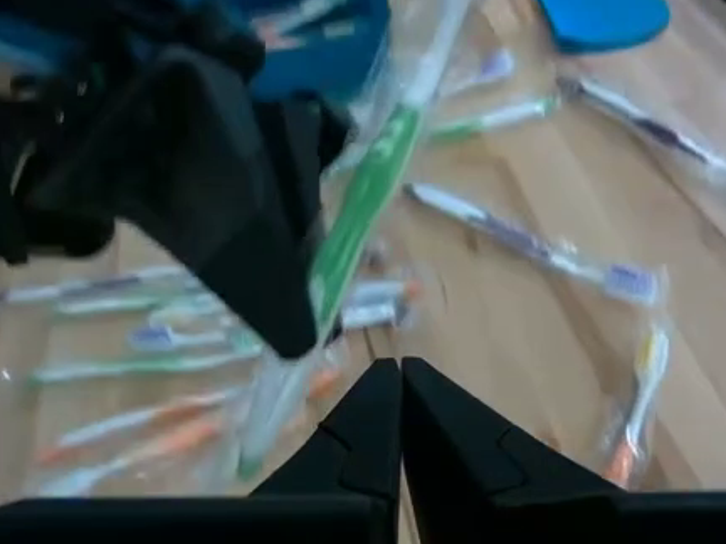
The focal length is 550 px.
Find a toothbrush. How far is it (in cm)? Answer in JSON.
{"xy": [626, 281], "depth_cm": 33.3}
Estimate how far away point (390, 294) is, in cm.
35.4
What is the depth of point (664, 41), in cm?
44.6
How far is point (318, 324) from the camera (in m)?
0.148
